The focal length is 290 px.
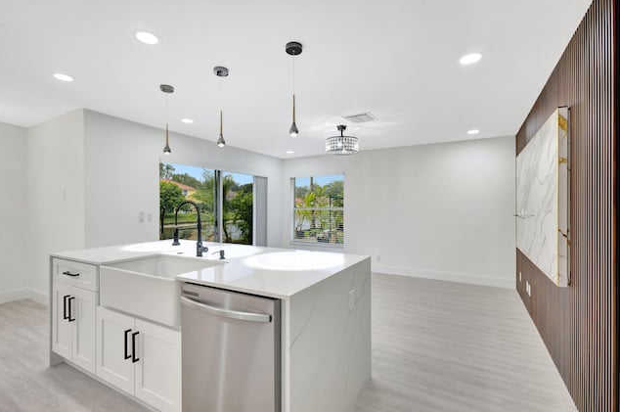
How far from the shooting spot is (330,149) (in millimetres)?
3724

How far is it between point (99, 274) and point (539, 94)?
14.0 feet

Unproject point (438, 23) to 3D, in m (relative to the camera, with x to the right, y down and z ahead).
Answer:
(0.82, -1.15, 1.82)

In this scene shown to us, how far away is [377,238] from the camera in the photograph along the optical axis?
5.88 metres

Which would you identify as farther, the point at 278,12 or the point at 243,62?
the point at 243,62

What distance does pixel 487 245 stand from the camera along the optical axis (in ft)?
16.1

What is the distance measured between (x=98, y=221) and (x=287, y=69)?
9.81ft

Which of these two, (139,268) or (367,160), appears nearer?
(139,268)

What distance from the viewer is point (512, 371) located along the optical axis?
7.63 ft

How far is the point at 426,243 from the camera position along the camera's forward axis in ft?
17.7

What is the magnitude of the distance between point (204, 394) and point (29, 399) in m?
1.50

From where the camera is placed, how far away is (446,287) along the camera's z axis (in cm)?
477

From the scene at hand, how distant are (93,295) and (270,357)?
155 centimetres

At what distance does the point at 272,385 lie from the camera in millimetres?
1307

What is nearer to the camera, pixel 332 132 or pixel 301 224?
pixel 332 132

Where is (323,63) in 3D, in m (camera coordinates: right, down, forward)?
(0.11, -1.16, 2.34)

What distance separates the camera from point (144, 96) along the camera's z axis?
3.06 metres

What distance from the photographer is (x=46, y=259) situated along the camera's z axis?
3940 millimetres

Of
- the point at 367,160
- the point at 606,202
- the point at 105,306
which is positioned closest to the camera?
the point at 606,202

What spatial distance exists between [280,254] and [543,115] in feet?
9.35

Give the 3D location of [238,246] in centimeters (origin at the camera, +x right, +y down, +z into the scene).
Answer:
(-70, 39, 281)

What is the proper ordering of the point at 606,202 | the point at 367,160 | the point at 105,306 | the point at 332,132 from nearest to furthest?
the point at 606,202
the point at 105,306
the point at 332,132
the point at 367,160

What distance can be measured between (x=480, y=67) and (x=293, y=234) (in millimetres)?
5357
